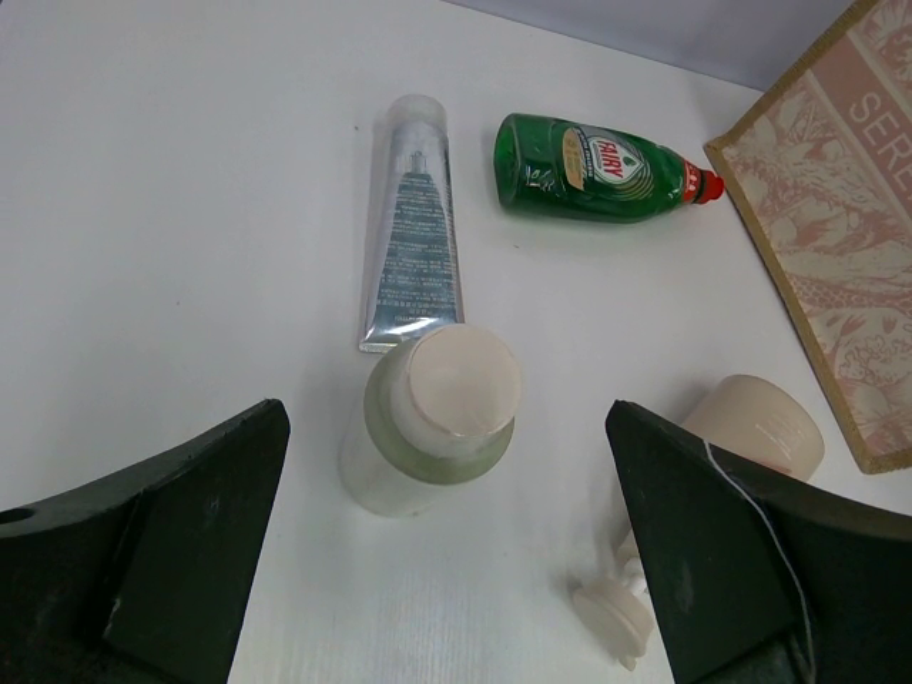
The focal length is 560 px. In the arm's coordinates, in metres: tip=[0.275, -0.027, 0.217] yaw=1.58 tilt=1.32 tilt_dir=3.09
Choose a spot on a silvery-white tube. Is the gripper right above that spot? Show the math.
Silvery-white tube: pixel (413, 298)
Where the gripper would land: (362, 523)
Gap right in the image ~ 0.020 m
Gap up in the image ~ 0.148 m
Image right, in the arm's axes = (cos(yaw), sin(yaw)) = (cos(1.58), sin(1.58)) = (-0.009, 1.000)
Image up, in the arm's axes = (-sin(yaw), cos(yaw)) = (-1.000, -0.009)
Move = gap right * image right + gap up * image up = 0.020 * (-0.009, 1.000) + 0.148 * (-1.000, -0.009) = (-0.148, 0.019) m
Target = tip + move = (0.275, -0.027) + (-0.148, 0.019) = (0.127, -0.008) m
Length of the move = sqrt((-0.148)**2 + 0.019**2) = 0.149 m
Lined up (within 0.02 m)? 0.149 >= 0.02, so no
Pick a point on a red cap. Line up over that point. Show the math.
Red cap: pixel (714, 185)
Where the gripper would land: (362, 523)
Gap right in the image ~ 0.276 m
Gap up in the image ~ 0.291 m
Image right, in the arm's axes = (cos(yaw), sin(yaw)) = (cos(1.58), sin(1.58)) = (-0.009, 1.000)
Image up, in the arm's axes = (-sin(yaw), cos(yaw)) = (-1.000, -0.009)
Move = gap right * image right + gap up * image up = 0.276 * (-0.009, 1.000) + 0.291 * (-1.000, -0.009) = (-0.293, 0.273) m
Target = tip + move = (0.275, -0.027) + (-0.293, 0.273) = (-0.018, 0.246) m
Length of the move = sqrt((-0.293)**2 + 0.273**2) = 0.400 m
Already lined up (within 0.02 m)? 0.400 >= 0.02, so no
